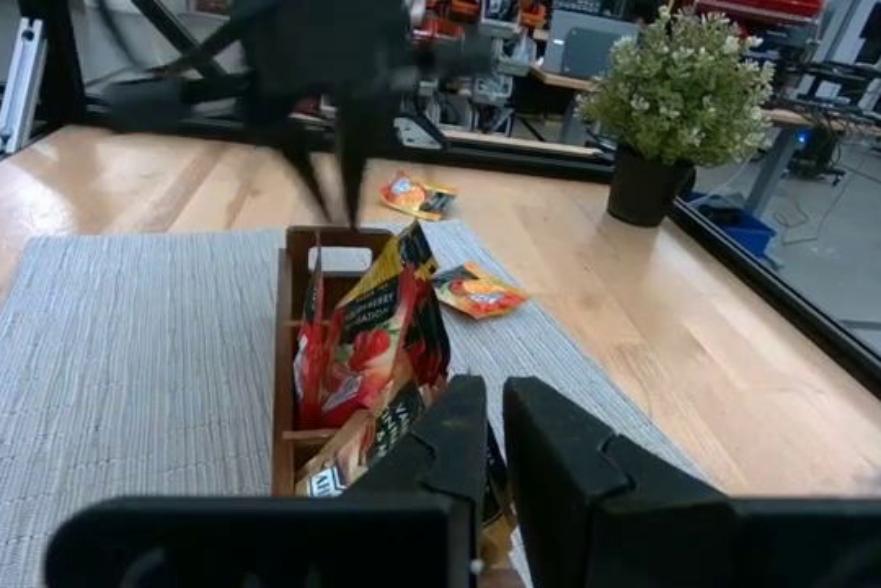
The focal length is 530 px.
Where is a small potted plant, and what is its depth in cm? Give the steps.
Pixel: (676, 82)
Edges: (613, 49), (711, 166)
Size in the image = √((711 − 613)² + (166 − 49)²) = 153 px
Real size ≈ 15.4 cm
Depth = focal length × real size ÷ size in the image = 530 × 15.4 ÷ 153 = 53.3 cm
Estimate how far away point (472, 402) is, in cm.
8.7
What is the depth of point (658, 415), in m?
0.333
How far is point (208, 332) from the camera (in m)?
0.333
